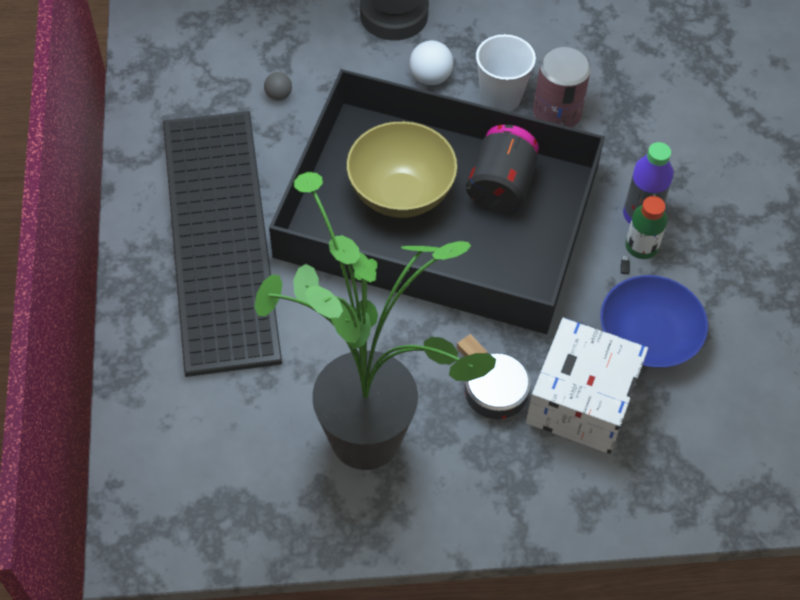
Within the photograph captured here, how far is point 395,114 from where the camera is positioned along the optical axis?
2015 millimetres

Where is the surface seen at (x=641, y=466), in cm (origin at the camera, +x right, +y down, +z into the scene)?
(31.1, 21.5, 172.6)

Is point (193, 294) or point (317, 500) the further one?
point (193, 294)

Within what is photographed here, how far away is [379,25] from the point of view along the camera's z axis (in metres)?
2.08

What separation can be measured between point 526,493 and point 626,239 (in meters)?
0.42

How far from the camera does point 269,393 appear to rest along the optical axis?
1773 millimetres

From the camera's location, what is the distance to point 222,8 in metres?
2.13

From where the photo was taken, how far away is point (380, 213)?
192.6cm

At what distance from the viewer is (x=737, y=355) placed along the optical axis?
71.46 inches

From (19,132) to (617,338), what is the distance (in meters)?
1.56

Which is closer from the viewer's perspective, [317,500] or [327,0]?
[317,500]

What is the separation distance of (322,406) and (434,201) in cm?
37.8

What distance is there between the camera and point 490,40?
1.99 metres

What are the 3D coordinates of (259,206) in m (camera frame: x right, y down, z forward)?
(-0.201, -0.134, 1.915)

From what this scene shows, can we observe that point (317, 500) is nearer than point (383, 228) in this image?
Yes

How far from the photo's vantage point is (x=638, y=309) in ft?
6.06

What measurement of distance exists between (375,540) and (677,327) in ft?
1.69

